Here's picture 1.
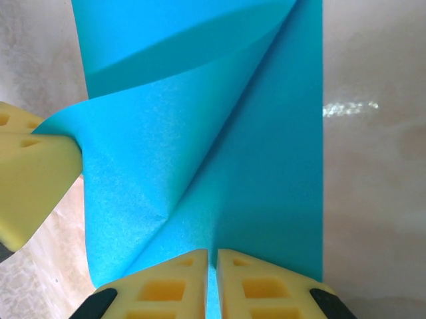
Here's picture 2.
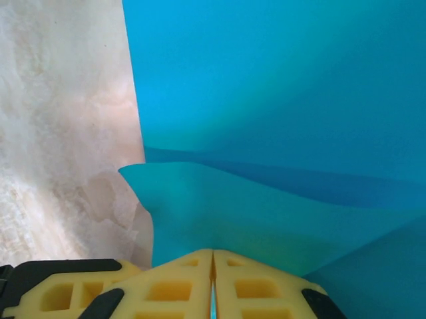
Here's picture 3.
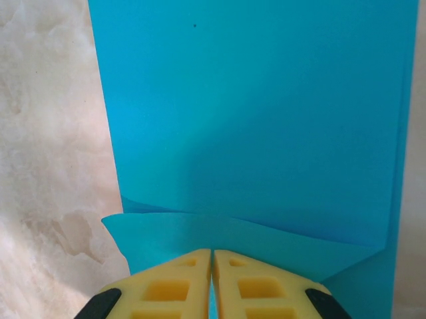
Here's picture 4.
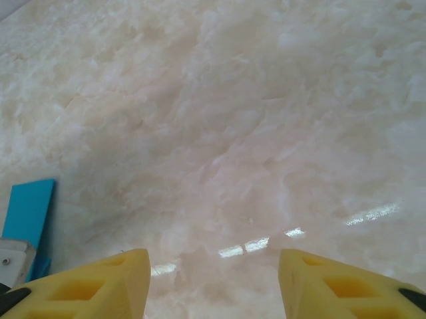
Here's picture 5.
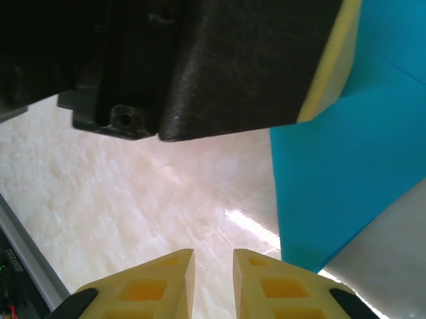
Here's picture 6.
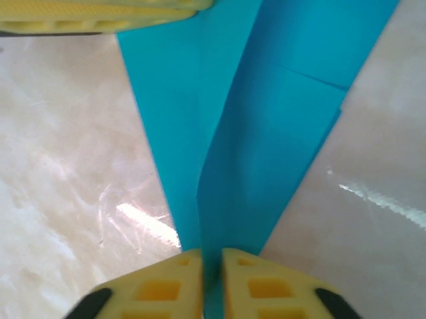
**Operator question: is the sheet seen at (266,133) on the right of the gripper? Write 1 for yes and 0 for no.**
1

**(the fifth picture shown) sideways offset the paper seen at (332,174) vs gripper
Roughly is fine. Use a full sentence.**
The left/right displacement of the paper seen at (332,174) relative to the tool tip is 5 centimeters to the right.

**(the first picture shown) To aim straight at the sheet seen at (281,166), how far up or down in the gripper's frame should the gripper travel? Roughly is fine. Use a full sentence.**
In the tool frame, the up-or-down offset from the tool line to the sheet seen at (281,166) is 4 centimeters up.

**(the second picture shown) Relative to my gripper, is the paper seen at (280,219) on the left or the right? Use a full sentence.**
Measured against the claw, the paper seen at (280,219) lies right.

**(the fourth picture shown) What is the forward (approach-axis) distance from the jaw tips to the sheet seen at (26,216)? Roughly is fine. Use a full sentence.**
Ignoring sideways offset, the sheet seen at (26,216) is ahead of the fingertips along the gripper's pointing direction by 21 centimeters.

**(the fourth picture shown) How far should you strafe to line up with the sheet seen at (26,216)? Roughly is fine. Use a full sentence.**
Seen from the wrist camera, the sheet seen at (26,216) is offset from the fingertips by 25 centimeters to the left.

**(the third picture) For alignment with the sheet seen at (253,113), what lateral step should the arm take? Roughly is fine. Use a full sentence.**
Measured sideways from the fingers, the position of the sheet seen at (253,113) is 1 centimeter to the right.

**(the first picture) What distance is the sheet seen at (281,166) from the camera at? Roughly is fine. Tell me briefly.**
The sheet seen at (281,166) sits 7 centimeters from the camera.

